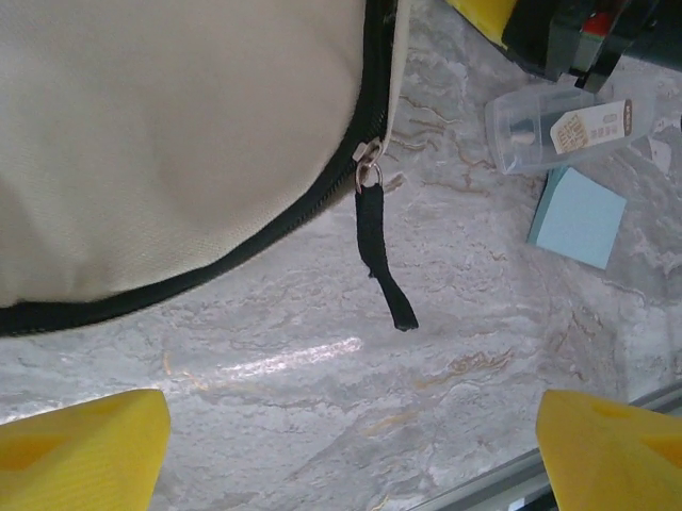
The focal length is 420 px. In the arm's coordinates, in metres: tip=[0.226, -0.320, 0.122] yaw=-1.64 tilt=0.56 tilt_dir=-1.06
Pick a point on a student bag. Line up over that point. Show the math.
Student bag: pixel (160, 128)
Going straight down, the gripper lands at: (240, 304)
Offset right in the picture ≈ -0.030 m
Offset up in the picture ≈ 0.073 m
Picture right, in the arm's axes = (cos(yaw), sin(yaw)) = (cos(-1.64), sin(-1.64)) = (-0.069, -0.998)
Picture up, in the arm's axes = (-sin(yaw), cos(yaw)) = (0.998, -0.069)
Move = offset right × picture right + offset up × picture up = -0.030 × (-0.069, -0.998) + 0.073 × (0.998, -0.069) = (0.075, 0.025) m
Goal = tip + move = (0.226, -0.320) + (0.075, 0.025) = (0.301, -0.295) m
Distance to move = √(0.075² + 0.025²) = 0.079 m
Lined up before the move (within 0.02 m)? 0.079 ≥ 0.02, so no
